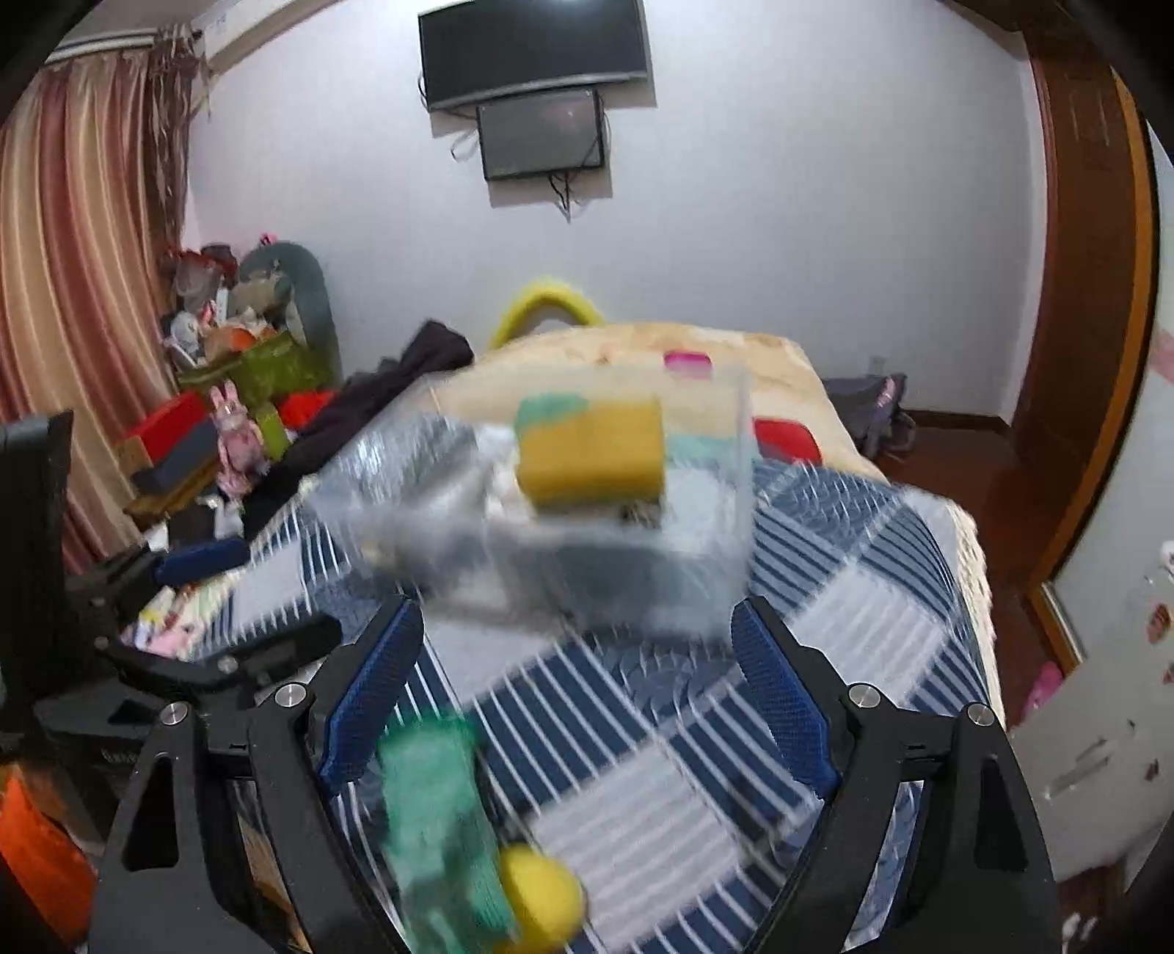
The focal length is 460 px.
Measured from the camera, the yellow sponge at [591, 458] is 195 mm away.
The real-world width of the yellow sponge at [591, 458] is close to 66 mm.
The camera is separated from the green cloth at [439, 815] by 131 mm.
